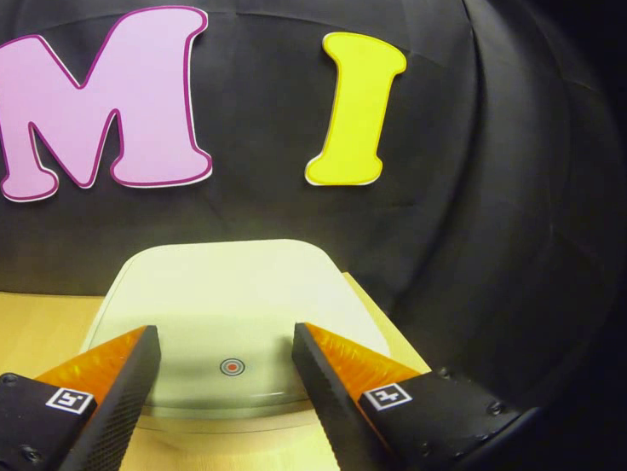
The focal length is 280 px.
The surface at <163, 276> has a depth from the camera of 219 millimetres.
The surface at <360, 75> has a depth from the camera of 365 millimetres.
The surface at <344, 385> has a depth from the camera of 96 millimetres.
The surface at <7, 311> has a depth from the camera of 315 millimetres.
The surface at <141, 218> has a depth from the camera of 372 millimetres.
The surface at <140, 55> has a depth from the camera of 222 millimetres.
